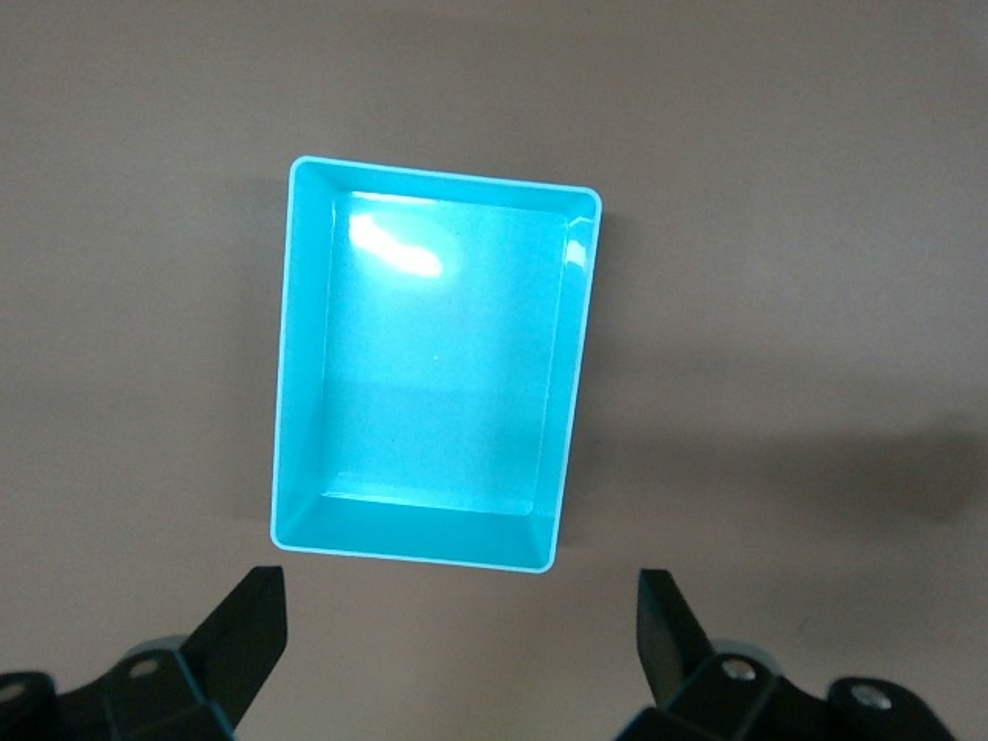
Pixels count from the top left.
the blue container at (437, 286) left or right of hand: left
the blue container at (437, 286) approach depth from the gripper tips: 41.9 cm
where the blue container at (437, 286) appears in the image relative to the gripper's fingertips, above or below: above
